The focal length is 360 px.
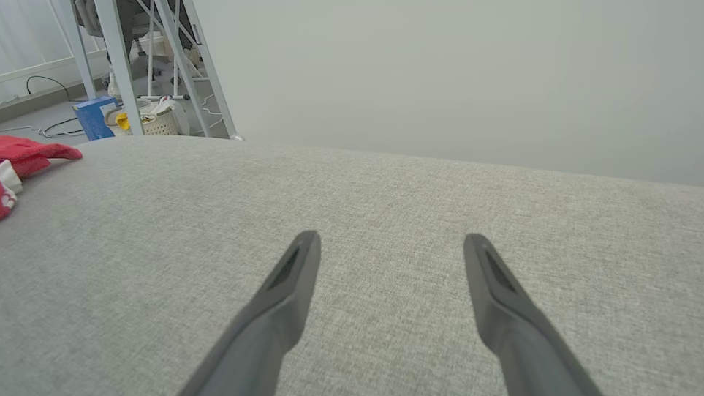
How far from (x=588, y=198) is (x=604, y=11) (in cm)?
24.4

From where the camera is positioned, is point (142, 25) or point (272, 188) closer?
point (272, 188)

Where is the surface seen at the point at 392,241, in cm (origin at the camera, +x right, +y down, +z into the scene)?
(2.2, 2.3, 18.8)

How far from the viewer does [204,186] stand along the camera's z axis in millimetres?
281

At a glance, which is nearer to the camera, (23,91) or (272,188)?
(272,188)

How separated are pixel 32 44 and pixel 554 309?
3.115m

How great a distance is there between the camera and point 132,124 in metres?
1.081

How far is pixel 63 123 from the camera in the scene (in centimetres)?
191.7

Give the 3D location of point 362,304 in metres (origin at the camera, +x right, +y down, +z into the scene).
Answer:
(0.004, 0.046, 0.154)

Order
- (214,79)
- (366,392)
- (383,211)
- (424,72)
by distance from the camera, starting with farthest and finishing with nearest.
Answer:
(214,79) > (424,72) > (383,211) > (366,392)

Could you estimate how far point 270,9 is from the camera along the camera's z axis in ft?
1.781

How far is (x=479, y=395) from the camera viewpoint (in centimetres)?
11.3

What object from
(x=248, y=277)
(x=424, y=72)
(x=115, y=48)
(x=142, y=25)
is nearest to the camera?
(x=248, y=277)

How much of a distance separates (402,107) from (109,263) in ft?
1.311

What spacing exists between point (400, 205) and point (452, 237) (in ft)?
0.147

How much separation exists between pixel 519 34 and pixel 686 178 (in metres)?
0.239

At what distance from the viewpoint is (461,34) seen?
417 millimetres

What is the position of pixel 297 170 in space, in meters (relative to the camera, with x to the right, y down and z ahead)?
(-0.043, -0.022, 0.290)

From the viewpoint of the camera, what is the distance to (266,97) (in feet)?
2.107

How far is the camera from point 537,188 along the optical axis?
0.222 meters

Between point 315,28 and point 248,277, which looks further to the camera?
point 315,28

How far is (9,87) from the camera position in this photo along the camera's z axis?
222.9cm
